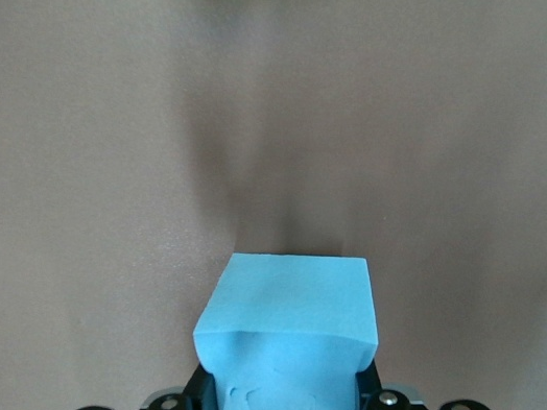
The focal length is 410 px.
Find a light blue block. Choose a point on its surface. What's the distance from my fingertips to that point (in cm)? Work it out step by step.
Where the fingertips would meet: at (289, 363), depth ≈ 16.4 cm
Light blue block: at (286, 334), depth ≈ 12.2 cm
Ahead = object depth − fingertip depth = 12.2 − 16.4 = -4.2 cm
Right of the fingertips ≈ 0.2 cm
Down from the fingertips ≈ -2.4 cm
Straight-line distance = √(ahead² + right² + down²) = √((-4.2)² + 0.2² + (-2.4)²) = 4.8 cm
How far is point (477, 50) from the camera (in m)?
0.154
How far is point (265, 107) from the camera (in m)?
0.155
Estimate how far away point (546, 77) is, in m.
0.160
